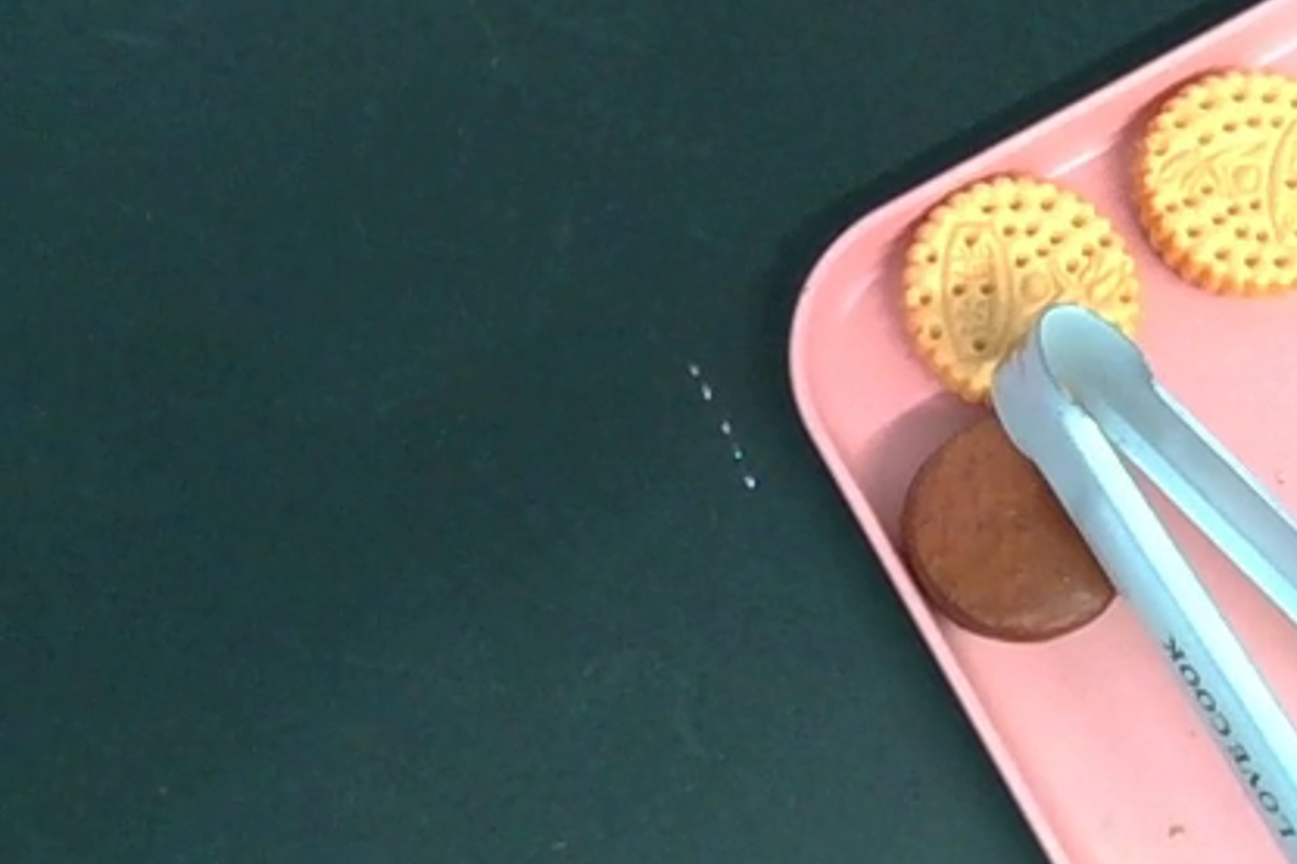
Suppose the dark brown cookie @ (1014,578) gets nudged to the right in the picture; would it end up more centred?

no

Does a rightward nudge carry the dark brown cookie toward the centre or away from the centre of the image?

away from the centre

